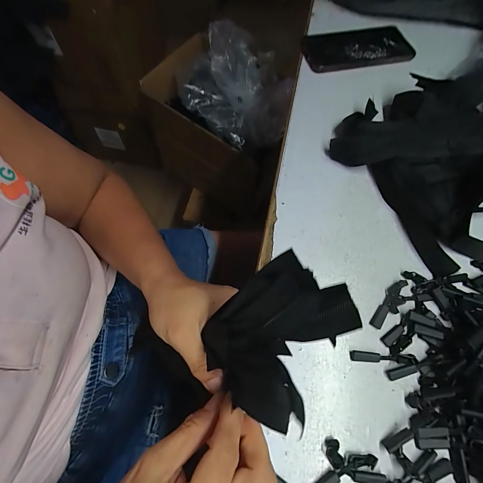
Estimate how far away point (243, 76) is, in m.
0.533
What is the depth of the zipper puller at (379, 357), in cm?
24.5
